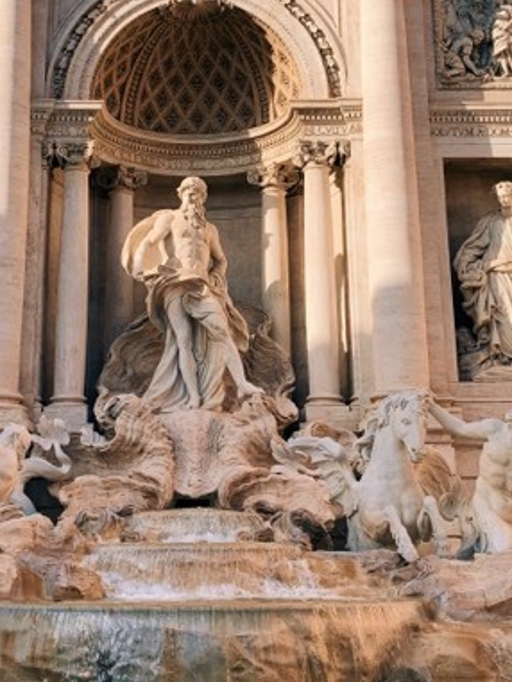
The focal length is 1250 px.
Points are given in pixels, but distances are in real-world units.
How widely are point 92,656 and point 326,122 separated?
37.6 ft

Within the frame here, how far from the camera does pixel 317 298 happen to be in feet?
65.1

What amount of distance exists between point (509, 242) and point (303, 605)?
1013 centimetres

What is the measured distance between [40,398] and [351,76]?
282 inches

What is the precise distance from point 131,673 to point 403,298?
376 inches

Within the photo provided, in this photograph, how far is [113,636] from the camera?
10.7 m

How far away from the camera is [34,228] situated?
19.6 meters

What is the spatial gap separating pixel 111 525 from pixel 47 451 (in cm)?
221

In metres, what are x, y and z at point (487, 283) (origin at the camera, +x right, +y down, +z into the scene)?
(3.65, -0.92, 20.00)

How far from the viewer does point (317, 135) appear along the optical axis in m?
20.1

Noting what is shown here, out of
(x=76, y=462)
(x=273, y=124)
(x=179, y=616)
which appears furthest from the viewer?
(x=273, y=124)

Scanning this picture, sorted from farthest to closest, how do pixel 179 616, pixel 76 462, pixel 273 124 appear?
pixel 273 124 > pixel 76 462 > pixel 179 616

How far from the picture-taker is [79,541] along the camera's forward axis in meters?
14.6

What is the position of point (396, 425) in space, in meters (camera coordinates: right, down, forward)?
(1.71, 1.01, 15.63)

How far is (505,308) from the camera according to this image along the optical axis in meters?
19.8

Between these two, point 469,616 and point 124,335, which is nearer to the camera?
point 469,616

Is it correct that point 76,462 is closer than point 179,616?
No

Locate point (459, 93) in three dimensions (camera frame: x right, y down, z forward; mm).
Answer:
(3341, -4057, 20460)

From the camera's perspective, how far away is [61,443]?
58.1 feet

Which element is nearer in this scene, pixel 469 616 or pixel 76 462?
pixel 469 616

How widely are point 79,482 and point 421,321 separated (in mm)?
5640

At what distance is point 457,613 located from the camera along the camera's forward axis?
12657 millimetres

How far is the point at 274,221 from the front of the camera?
21026 mm
